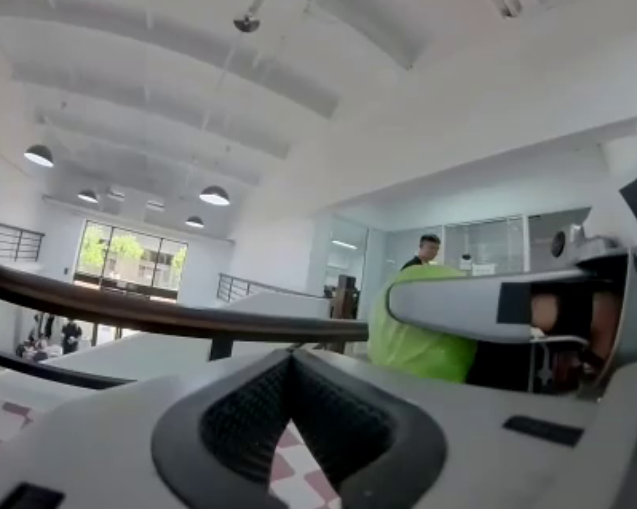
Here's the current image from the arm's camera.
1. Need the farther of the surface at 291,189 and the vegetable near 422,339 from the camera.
My answer is the surface at 291,189.
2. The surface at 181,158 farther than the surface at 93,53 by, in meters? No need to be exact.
Something like 2.7 m.
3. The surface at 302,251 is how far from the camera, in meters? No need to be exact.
Somewhere near 3.8 m.
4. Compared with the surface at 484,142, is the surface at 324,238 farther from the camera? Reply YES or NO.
YES
